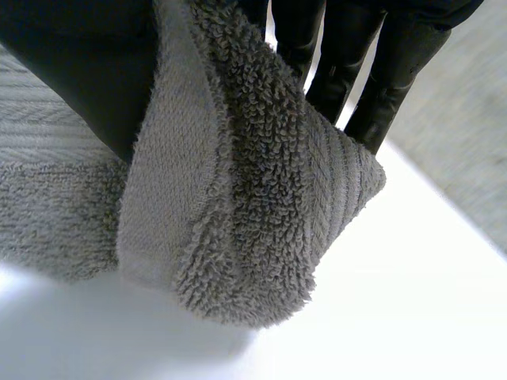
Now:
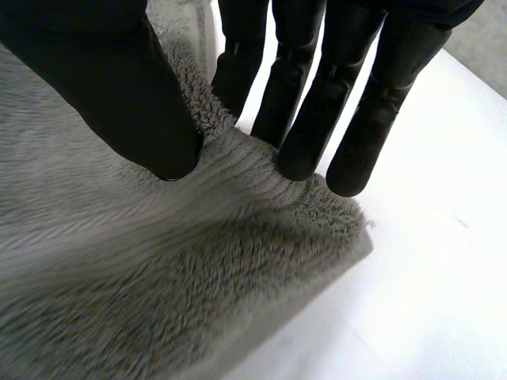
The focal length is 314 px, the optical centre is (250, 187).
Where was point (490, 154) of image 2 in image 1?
[433, 254]
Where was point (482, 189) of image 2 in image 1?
[432, 292]
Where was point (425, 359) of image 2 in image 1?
out of view
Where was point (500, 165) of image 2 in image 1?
[442, 264]
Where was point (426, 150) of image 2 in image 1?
[384, 252]
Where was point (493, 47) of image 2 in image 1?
[425, 153]
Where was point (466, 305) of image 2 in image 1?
out of view
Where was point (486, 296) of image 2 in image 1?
out of view
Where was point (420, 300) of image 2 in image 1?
out of view
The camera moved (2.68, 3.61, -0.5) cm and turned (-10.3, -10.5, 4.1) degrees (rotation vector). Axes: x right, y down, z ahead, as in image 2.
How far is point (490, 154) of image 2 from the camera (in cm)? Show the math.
Match in image 1: (433, 254)
Lens distortion: small
With the camera's turn undone = (433, 254) rotated by (10.3, 10.5, -4.1) degrees = (519, 185)
Shift in y = 185 - 154 = 31 px
Pixels from centre = 185 - 187 = -2 px
Depth = (focal length * move down - pixels from centre * move ahead) / shift = (314 * 3.61 - (-2) * (-0.5)) / 31 = (1133.54 - 1) / 31 = 1132.54 / 31 = 36.5 cm
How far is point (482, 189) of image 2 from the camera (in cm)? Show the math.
Match in image 1: (432, 292)
Lens distortion: small
With the camera's turn undone = (432, 292) rotated by (10.3, 10.5, -4.1) degrees = (515, 226)
Shift in y = 226 - 189 = 37 px
Pixels from centre = 226 - 187 = 39 px
Depth = (focal length * move down - pixels from centre * move ahead) / shift = (314 * 3.61 - 39 * (-0.5)) / 37 = (1133.54 - (-19.5)) / 37 = 1153.04 / 37 = 31.2 cm
